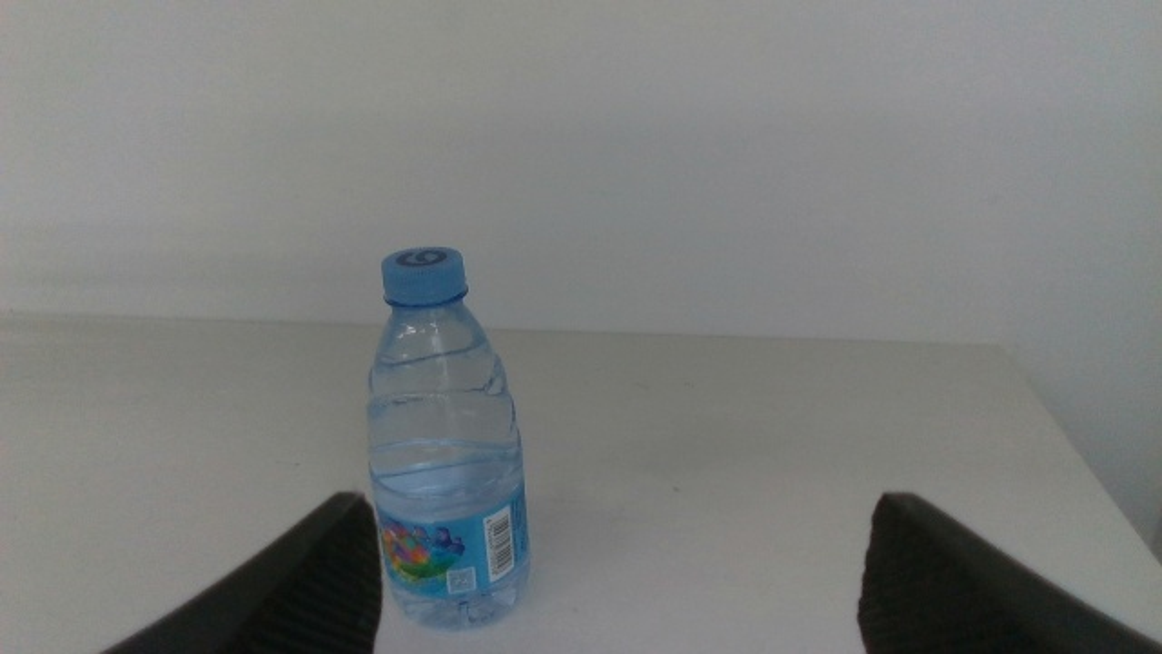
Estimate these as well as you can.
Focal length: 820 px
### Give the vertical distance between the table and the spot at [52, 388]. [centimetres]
~0.0 centimetres

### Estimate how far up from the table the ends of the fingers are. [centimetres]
~18.8 centimetres

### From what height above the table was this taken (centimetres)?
~26.4 centimetres

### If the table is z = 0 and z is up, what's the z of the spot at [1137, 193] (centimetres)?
~11.8 centimetres

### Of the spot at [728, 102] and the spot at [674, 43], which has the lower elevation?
the spot at [728, 102]

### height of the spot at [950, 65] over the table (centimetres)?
~20.2 centimetres

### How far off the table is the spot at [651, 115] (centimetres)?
~16.9 centimetres

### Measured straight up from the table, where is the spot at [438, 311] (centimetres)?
~14.8 centimetres

